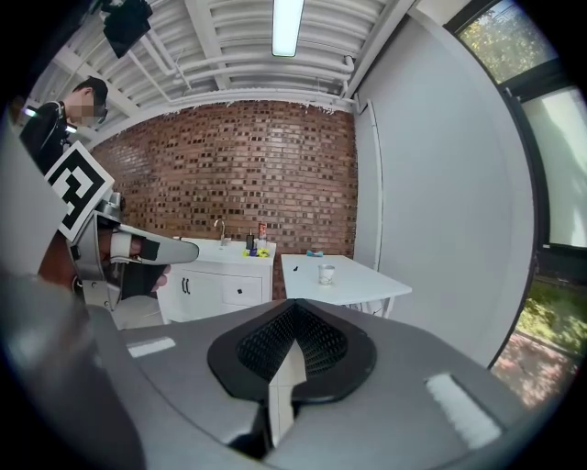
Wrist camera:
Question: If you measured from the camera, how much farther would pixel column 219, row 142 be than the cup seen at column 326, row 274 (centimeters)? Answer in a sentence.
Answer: It's 64.5 cm farther away.

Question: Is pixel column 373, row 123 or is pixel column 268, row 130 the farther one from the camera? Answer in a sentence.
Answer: I think pixel column 268, row 130.

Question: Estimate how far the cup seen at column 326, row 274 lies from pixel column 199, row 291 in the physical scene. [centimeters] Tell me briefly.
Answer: Around 91.0 cm, point to point.

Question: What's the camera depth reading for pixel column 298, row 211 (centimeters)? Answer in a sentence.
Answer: It's 135.5 cm away.

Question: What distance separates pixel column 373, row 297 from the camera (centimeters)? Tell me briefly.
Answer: Maybe 48.6 cm.

